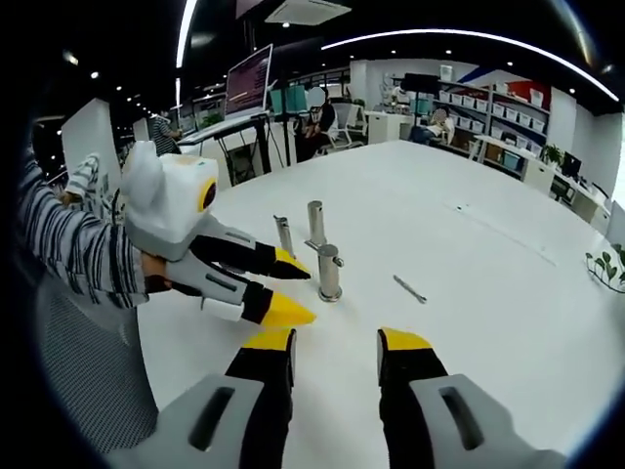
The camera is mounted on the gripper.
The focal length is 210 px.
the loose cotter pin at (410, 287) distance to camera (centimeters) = 22.7
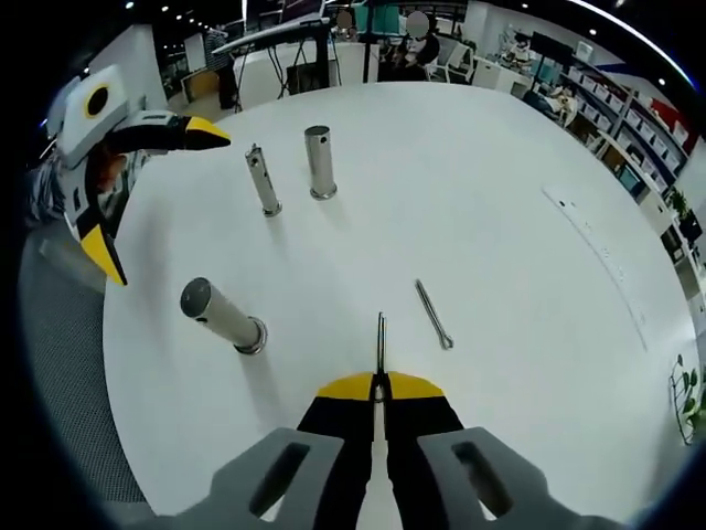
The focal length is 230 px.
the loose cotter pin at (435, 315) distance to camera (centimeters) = 15.0
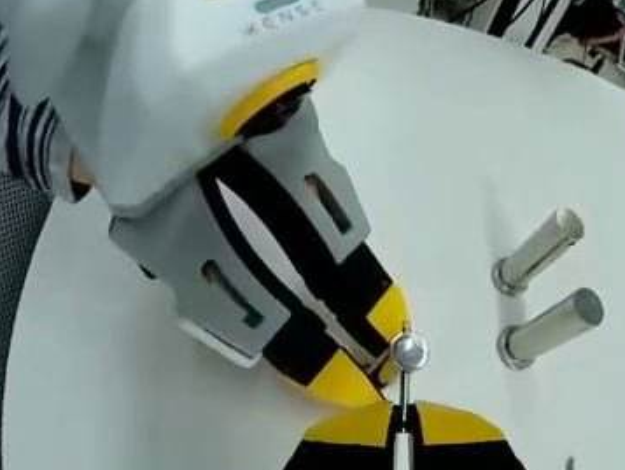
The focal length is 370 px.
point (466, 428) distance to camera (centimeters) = 8.2
